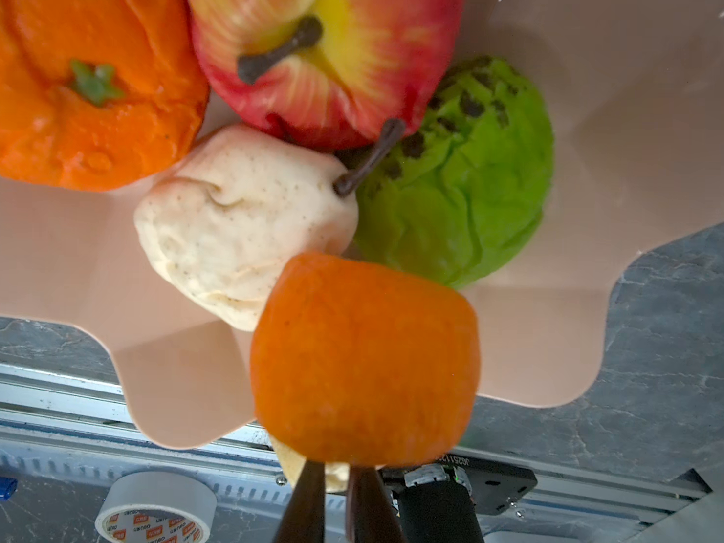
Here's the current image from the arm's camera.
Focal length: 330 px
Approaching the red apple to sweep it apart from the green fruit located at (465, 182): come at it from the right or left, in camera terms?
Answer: right
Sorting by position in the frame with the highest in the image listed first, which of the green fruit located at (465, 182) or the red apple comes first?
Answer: the red apple
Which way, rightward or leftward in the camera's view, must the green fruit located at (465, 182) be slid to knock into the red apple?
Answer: leftward
